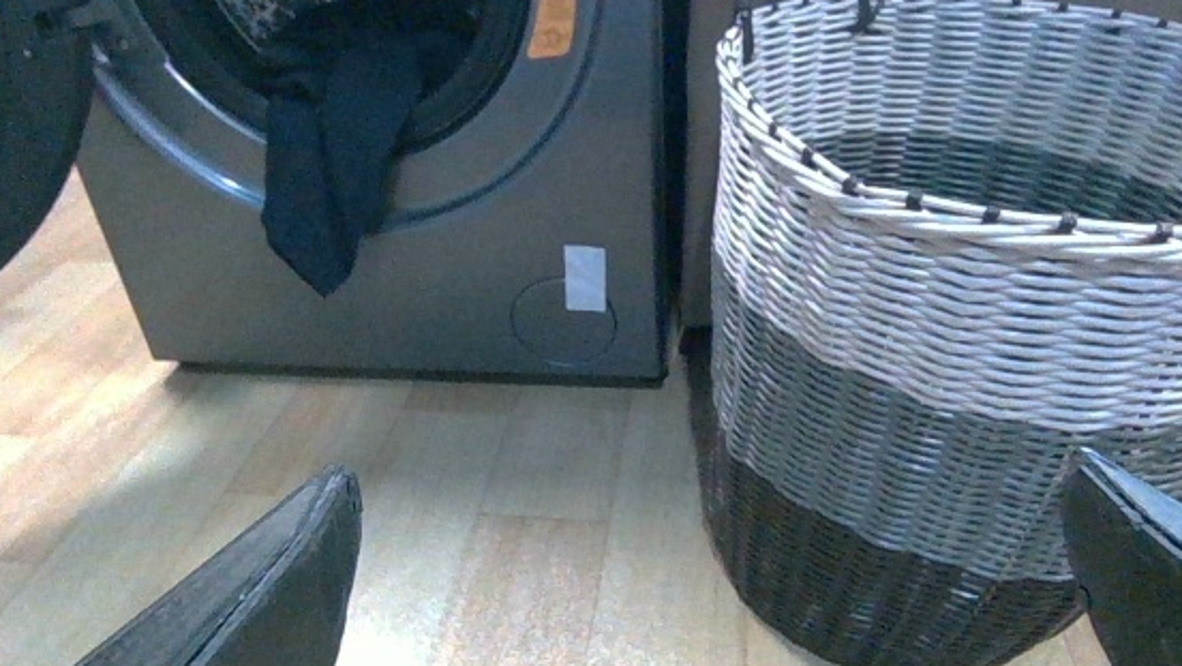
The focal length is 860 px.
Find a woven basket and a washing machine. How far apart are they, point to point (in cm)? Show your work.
Woven basket: at (1050, 313), depth ≈ 44.2 cm
Washing machine: at (549, 249), depth ≈ 83.7 cm
Difference in the image plane ≈ 29.7 cm
Depth difference = 83.7 - 44.2 = 39.5 cm
Distance = √(difference in the image plane² + depth difference²) = √(29.7² + 39.5²) = 49.4 cm
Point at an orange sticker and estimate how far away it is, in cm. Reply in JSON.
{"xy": [555, 31], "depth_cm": 73.6}
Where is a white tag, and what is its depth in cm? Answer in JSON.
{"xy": [587, 296], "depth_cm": 85.9}
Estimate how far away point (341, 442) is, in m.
0.918
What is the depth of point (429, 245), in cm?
85.1
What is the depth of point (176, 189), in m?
0.855
